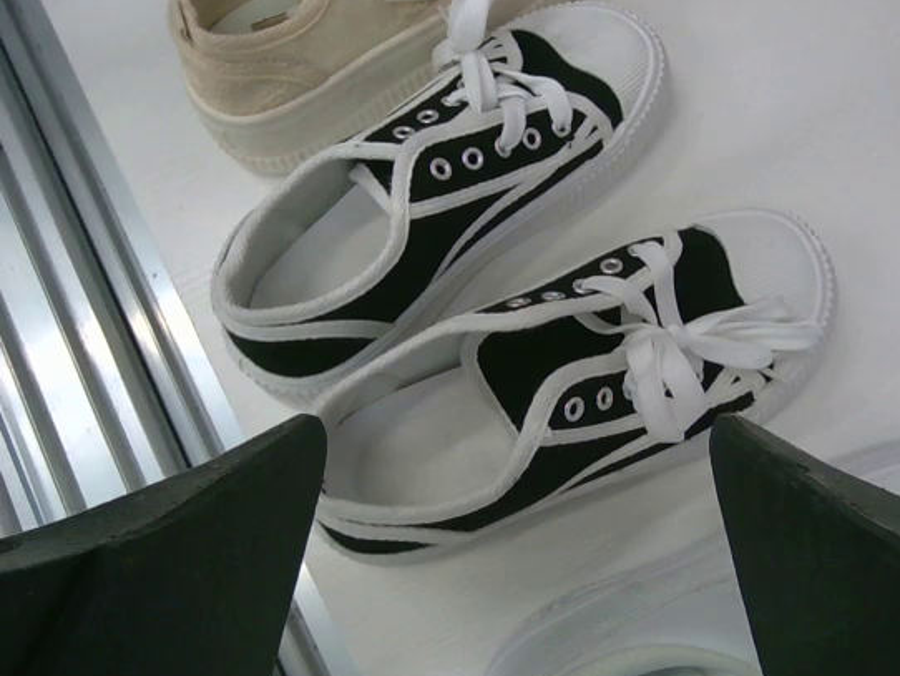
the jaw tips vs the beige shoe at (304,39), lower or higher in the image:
Lower
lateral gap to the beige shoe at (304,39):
Left 9 centimeters
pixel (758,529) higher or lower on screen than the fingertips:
Lower
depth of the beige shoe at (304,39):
28 centimeters
